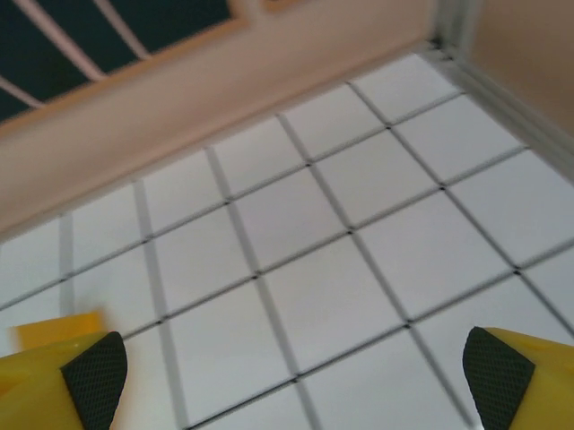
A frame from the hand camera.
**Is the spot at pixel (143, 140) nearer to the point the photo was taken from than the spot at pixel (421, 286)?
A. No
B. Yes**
A

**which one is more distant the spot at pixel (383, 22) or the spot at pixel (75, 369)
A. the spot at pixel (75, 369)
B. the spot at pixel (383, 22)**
B

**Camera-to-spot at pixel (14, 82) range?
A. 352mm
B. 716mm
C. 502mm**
A

